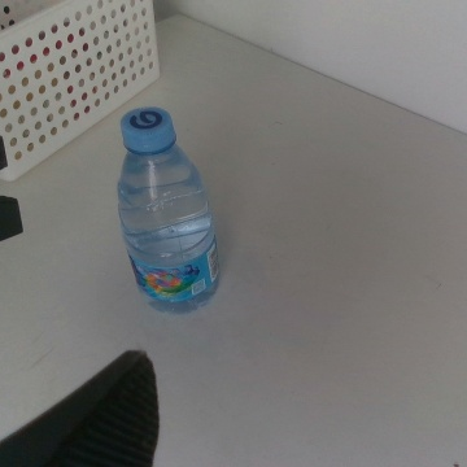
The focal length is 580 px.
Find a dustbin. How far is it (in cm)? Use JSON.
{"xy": [40, 65], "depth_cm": 54.4}
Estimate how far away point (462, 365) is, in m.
0.432
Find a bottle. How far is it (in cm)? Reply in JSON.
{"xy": [166, 222], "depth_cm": 38.9}
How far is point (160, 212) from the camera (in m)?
0.384
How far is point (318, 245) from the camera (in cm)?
52.3
